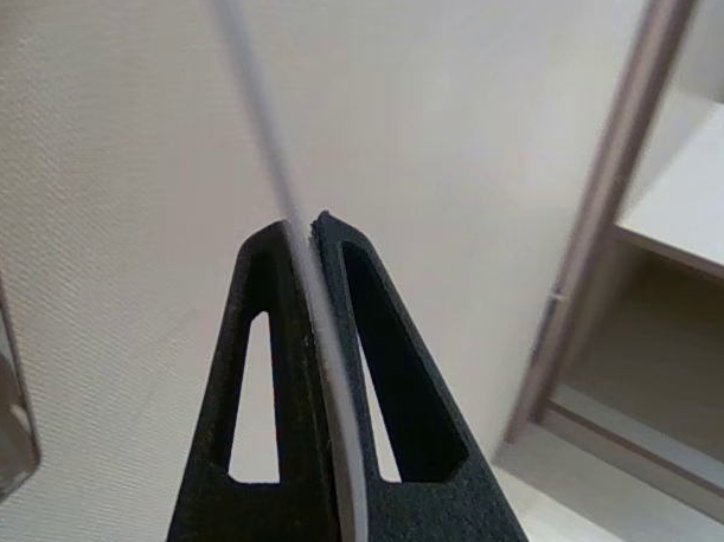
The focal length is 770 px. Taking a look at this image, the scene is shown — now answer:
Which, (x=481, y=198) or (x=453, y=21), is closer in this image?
(x=453, y=21)

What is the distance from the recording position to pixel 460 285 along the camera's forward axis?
626 mm

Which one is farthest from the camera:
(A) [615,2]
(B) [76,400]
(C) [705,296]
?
(C) [705,296]

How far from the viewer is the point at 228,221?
0.927 ft

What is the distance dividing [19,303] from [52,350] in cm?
2.4

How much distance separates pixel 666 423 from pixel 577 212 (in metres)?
0.46

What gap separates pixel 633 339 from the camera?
1.42m

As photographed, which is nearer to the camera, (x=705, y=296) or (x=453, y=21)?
(x=453, y=21)

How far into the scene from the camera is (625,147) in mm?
982

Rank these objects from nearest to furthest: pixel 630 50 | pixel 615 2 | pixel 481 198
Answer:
pixel 481 198 < pixel 615 2 < pixel 630 50

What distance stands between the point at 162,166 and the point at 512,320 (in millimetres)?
706

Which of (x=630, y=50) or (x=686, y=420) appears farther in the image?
(x=686, y=420)

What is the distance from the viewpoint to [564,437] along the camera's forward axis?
132.5cm

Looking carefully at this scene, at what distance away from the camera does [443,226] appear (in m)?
0.53

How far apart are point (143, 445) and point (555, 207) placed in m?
0.66

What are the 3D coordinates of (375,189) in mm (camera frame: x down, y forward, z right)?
(-42, 397, 5)

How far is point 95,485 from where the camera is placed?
267mm

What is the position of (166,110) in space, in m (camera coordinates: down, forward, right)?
(-0.050, 0.231, -0.061)

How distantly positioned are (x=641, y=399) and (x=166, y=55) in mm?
1235

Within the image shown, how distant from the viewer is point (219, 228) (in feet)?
0.92

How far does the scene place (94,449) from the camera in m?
0.26

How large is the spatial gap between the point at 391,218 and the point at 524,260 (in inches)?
16.72

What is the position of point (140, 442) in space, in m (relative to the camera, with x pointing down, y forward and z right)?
(0.066, 0.283, -0.085)
